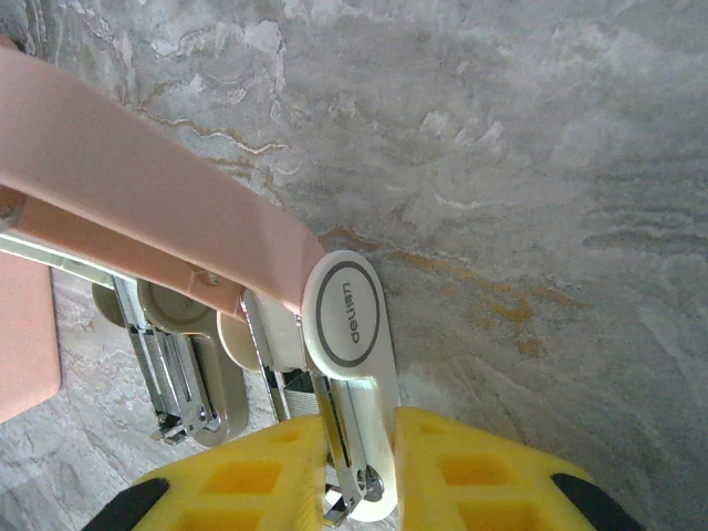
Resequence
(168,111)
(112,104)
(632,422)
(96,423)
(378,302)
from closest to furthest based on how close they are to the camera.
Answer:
(112,104) < (632,422) < (378,302) < (168,111) < (96,423)

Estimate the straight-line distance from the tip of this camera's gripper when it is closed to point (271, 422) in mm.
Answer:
46

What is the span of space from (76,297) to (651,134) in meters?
0.210

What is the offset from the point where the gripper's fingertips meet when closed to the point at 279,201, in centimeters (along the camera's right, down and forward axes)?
(-2.1, -5.2, 1.8)

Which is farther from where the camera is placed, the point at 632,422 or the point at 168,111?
the point at 168,111

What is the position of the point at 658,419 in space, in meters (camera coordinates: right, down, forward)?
(0.051, 0.026, 0.072)

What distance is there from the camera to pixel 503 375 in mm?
86

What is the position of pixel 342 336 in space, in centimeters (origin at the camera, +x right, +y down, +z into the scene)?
(-0.3, 1.4, 8.3)

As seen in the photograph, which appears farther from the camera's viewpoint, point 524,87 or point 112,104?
point 524,87

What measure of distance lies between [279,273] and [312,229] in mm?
34

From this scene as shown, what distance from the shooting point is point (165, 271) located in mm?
78

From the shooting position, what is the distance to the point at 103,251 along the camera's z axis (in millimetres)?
69

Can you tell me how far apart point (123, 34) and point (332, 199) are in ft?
0.313

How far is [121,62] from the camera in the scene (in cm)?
13.8

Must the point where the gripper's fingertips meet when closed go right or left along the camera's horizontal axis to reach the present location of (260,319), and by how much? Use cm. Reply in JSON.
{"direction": "left", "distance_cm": 2.1}

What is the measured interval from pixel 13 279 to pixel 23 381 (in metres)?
0.049

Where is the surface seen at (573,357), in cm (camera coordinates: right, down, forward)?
(3.9, 1.7, 7.8)

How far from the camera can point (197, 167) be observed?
0.204 ft

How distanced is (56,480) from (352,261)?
26.4cm

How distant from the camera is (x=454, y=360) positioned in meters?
0.091

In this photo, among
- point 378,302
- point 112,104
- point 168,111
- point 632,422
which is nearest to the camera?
point 112,104

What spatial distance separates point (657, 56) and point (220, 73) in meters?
0.097

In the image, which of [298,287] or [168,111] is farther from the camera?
[168,111]

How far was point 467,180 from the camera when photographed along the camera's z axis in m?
0.083

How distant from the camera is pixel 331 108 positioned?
9.7cm

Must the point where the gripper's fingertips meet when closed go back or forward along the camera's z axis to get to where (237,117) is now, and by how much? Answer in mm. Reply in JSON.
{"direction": "forward", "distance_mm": 21}

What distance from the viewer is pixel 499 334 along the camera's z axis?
0.278 ft
